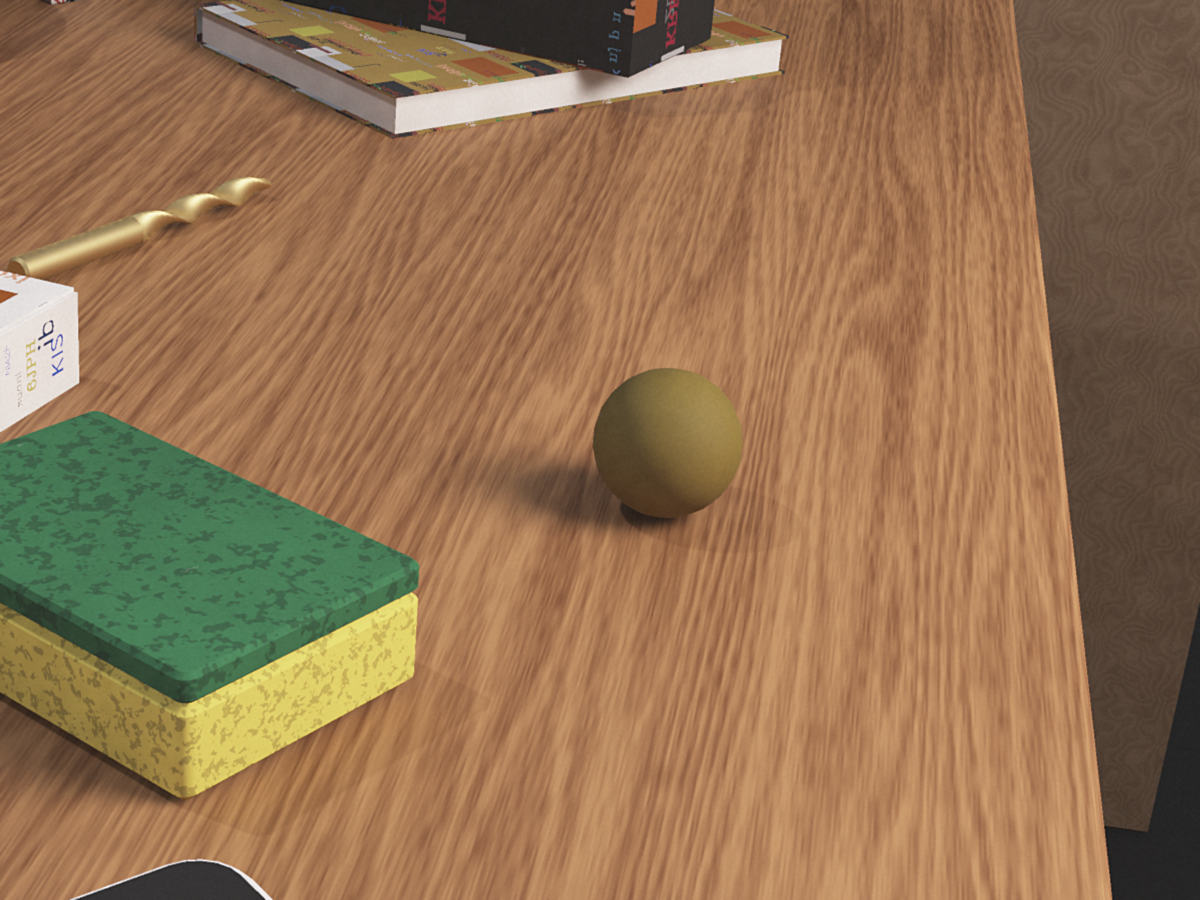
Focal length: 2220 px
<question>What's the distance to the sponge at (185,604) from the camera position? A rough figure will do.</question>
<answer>Around 379 millimetres</answer>
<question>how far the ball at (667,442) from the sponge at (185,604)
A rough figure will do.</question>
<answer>Around 121 millimetres</answer>
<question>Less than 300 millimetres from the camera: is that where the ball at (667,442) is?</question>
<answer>No</answer>
